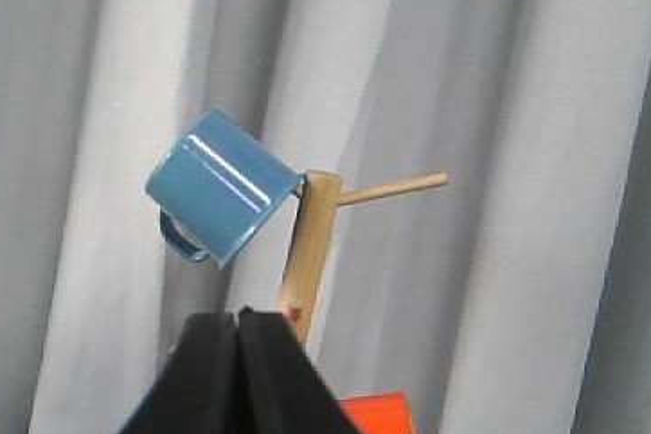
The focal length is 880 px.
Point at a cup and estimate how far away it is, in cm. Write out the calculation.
Location: (216, 184)
Opposite edges: (169, 149), (257, 229)
Apparent size = √((257 − 169)² + (229 − 149)²) = 119 px
True size ≈ 6.8 cm
Distance = focal length × true size / apparent size = 880 × 6.8 / 119 = 50.3 cm
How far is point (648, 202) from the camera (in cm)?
63.9
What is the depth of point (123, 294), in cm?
67.7
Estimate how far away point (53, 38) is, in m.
0.673
